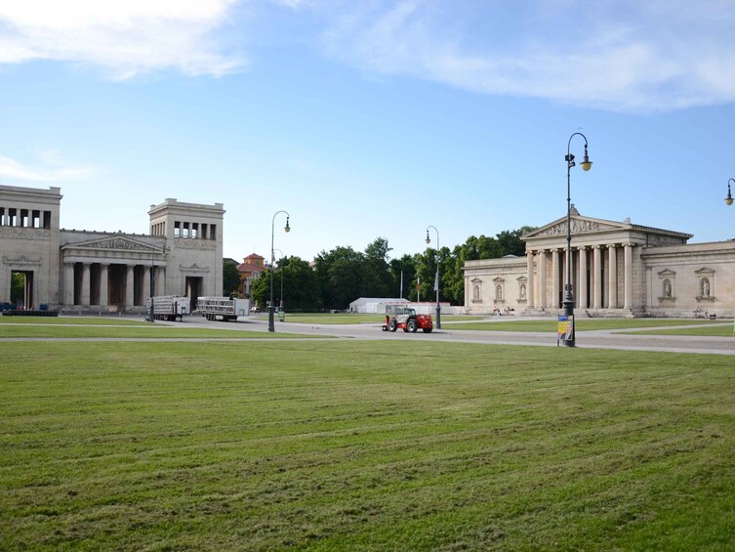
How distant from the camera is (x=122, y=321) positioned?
68.6 m

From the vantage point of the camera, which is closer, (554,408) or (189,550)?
(189,550)

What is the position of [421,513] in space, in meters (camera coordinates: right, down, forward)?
(0.59, 2.59, 7.37)

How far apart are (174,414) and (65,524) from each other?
5.72 meters

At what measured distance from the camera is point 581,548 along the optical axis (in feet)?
21.6

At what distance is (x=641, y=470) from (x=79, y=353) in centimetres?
2162

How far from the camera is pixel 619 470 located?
30.0ft

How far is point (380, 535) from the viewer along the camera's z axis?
6.76m

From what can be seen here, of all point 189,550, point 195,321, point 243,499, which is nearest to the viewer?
point 189,550

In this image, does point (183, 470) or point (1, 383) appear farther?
point (1, 383)

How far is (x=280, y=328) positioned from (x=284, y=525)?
166 ft

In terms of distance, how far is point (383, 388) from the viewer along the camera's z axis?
653 inches

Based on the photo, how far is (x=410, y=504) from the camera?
7.61 metres

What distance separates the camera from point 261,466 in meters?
9.01

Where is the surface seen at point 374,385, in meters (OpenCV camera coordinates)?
(0.17, 2.77, 17.11)

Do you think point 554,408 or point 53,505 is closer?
point 53,505

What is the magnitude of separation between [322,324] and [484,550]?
5912 centimetres

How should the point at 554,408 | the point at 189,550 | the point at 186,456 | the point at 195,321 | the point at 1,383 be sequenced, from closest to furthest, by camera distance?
the point at 189,550
the point at 186,456
the point at 554,408
the point at 1,383
the point at 195,321

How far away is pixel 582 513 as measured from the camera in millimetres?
7468

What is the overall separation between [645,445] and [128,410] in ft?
30.2

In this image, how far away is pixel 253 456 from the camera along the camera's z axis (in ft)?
31.1

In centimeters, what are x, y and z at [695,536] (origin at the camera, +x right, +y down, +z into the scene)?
(334, 266, 686)

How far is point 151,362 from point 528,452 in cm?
1533
